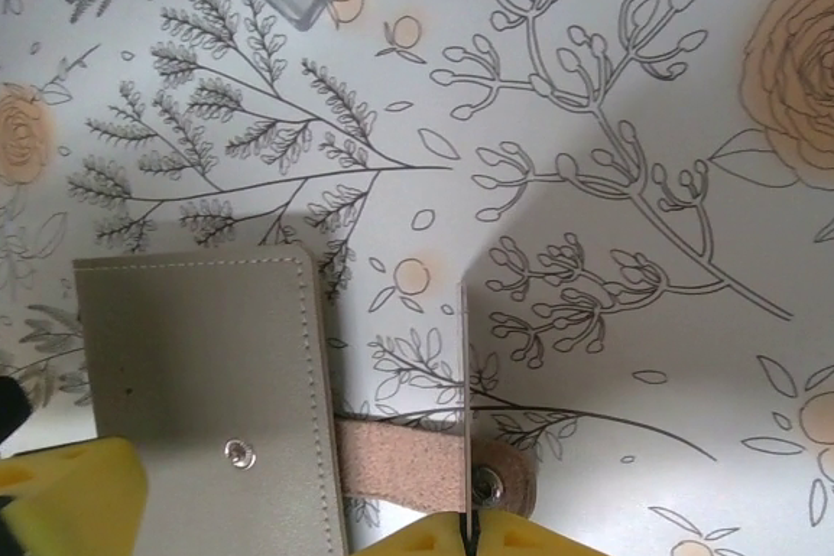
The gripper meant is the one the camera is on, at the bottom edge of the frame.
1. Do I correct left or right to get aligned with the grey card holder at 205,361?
left
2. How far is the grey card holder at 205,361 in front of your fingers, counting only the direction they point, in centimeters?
5.8 centimeters
